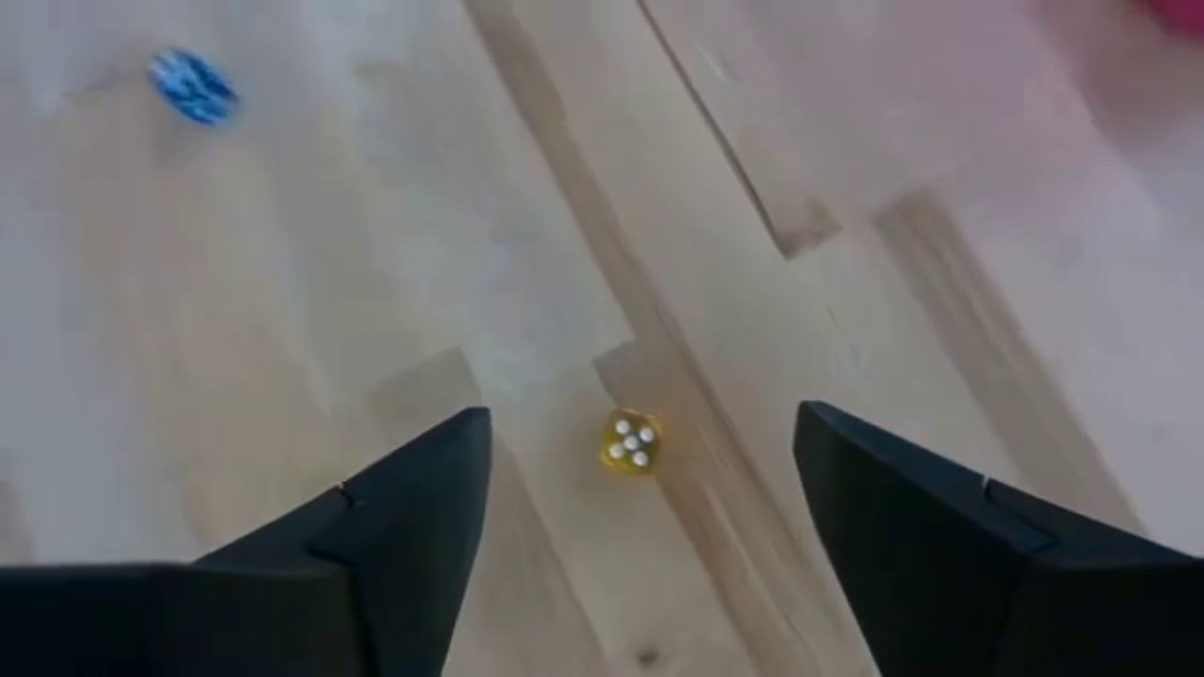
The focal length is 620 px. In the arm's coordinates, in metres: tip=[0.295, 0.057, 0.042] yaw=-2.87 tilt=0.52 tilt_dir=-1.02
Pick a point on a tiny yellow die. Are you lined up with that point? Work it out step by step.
Tiny yellow die: at (633, 439)
Where the gripper would land: (670, 433)
Offset right in the picture ~ -0.009 m
Offset up in the picture ~ -0.001 m
Picture right, in the arm's axes = (cos(yaw), sin(yaw)) = (cos(-2.87), sin(-2.87)) = (-0.963, -0.268)
Picture up, in the arm's axes = (-sin(yaw), cos(yaw)) = (0.268, -0.963)
Move = offset right * picture right + offset up * picture up = -0.009 * (-0.963, -0.268) + (-0.001) * (0.268, -0.963) = (0.008, 0.003) m
Goal = tip + move = (0.295, 0.057) + (0.008, 0.003) = (0.303, 0.060) m
Length of the move = sqrt(0.008**2 + 0.003**2) = 0.009 m
Lined up (within 0.02 m)? 0.009 < 0.02, so yes
